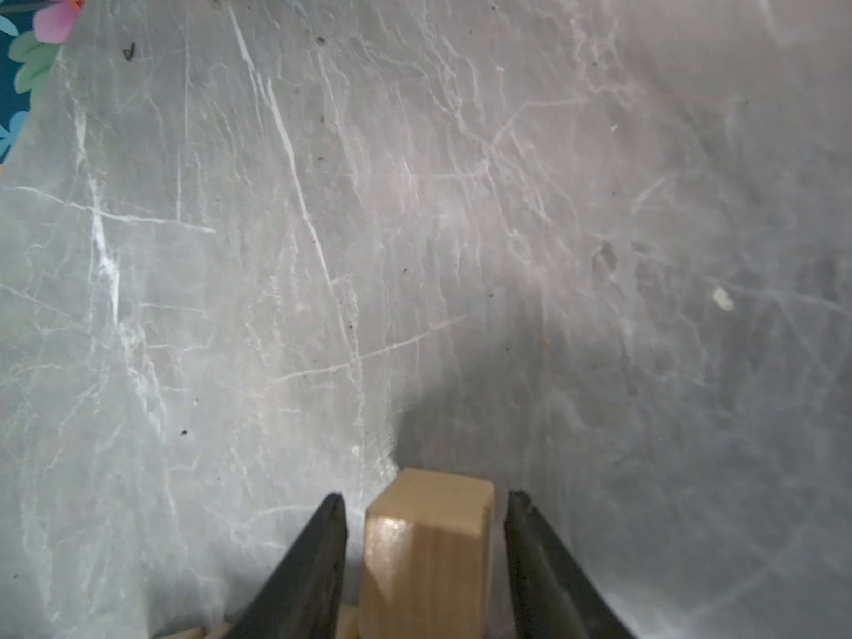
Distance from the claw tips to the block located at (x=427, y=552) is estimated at 0.4 in.
